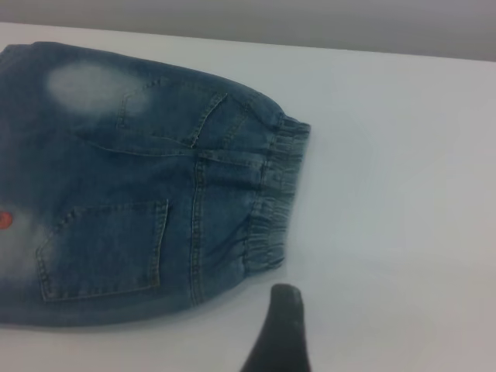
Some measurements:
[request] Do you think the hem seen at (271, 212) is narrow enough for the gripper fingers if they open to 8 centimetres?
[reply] Yes.
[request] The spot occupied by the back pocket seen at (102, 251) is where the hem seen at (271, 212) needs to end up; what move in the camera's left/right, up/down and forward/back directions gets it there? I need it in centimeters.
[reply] 17.7 left; 3.8 down; 3.6 back
